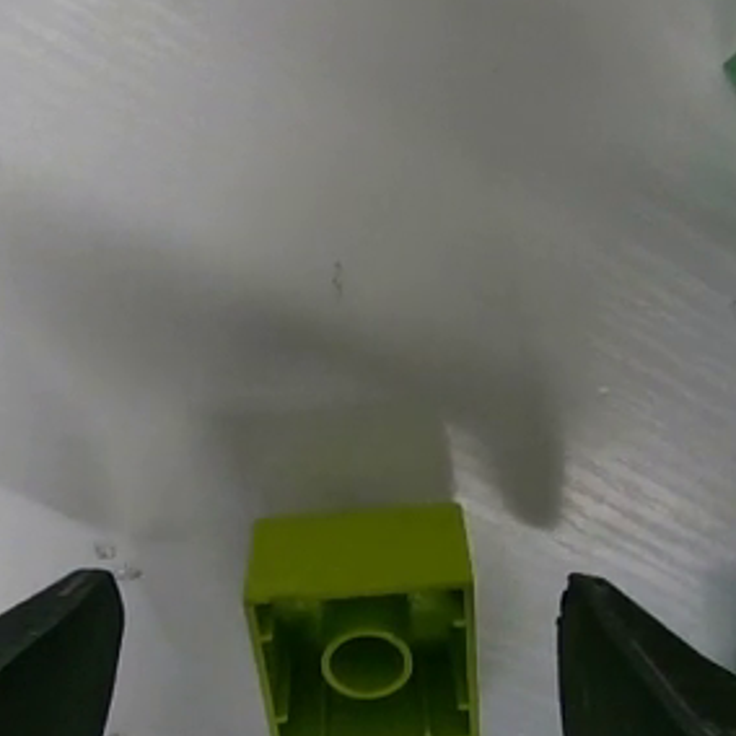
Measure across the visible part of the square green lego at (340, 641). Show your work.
True size ≈ 3.1 cm
Edge pixels: (255, 647), (472, 633)
Apparent size = √((472 - 255)² + (647 - 633)²) = 217 px
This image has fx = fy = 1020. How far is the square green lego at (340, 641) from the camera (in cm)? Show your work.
Distance = focal length × true size / apparent size = 1020 × 3.1 / 217 = 14.6 cm
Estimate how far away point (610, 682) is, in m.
0.108
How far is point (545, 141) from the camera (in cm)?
12.9
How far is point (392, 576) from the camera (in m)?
0.144
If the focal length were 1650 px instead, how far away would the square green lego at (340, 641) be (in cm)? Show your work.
Distance = focal length × true size / apparent size = 1650 × 3.1 / 217 = 23.6 cm
